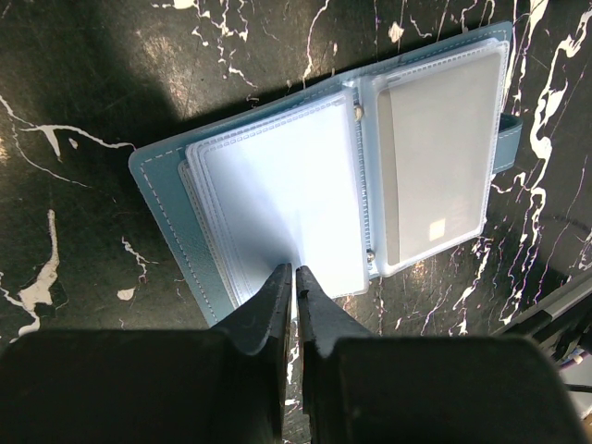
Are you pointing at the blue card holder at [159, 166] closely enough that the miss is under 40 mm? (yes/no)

No.

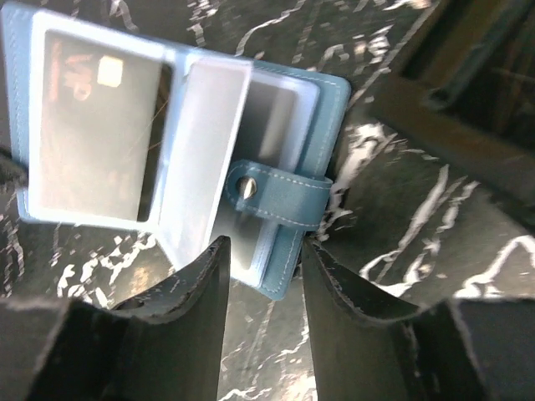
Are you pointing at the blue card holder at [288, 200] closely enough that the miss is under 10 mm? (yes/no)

No.

